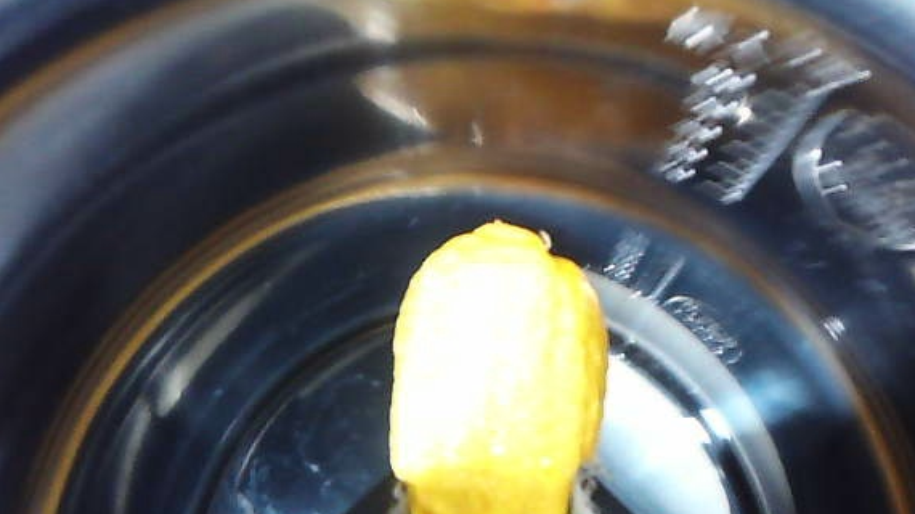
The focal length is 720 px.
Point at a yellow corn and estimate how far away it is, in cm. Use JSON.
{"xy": [501, 333], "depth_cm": 12.4}
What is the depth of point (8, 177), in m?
0.10
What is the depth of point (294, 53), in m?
0.11
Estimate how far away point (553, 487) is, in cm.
12.2
